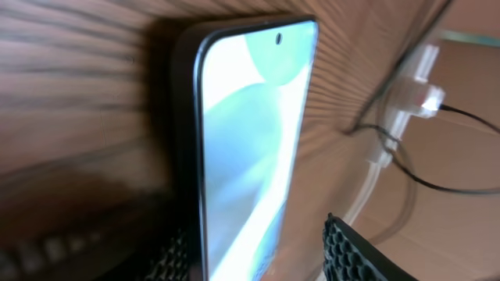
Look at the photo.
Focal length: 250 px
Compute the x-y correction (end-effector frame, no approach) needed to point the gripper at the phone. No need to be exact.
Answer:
left: 0cm, then up: 6cm
